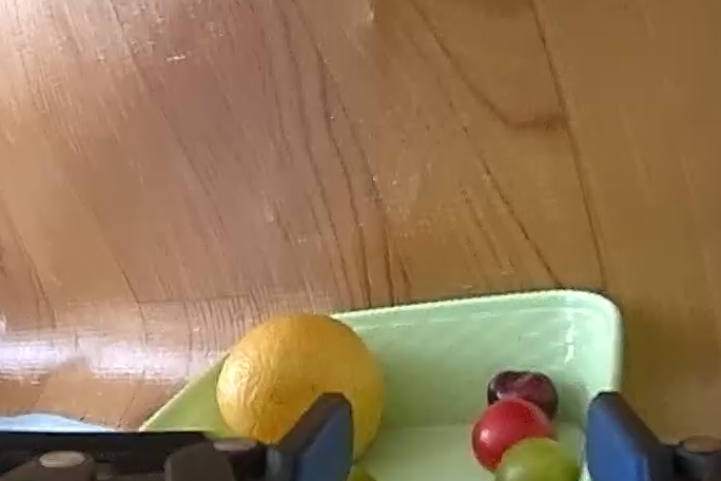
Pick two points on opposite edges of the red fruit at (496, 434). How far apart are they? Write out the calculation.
True size ≈ 3.0 cm
Edge pixels: (471, 450), (543, 406)
Size in the image = √((543 - 471)² + (450 - 406)²) = 84 px
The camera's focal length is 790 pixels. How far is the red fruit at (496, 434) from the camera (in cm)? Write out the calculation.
Depth = focal length × true size / size in the image = 790 × 3.0 / 84 = 28.2 cm
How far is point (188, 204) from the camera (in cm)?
36.2
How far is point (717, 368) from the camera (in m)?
0.292
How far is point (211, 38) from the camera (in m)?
0.308
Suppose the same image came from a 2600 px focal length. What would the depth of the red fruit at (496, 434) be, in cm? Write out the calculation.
Depth = focal length × true size / size in the image = 2600 × 3.0 / 84 = 92.9 cm
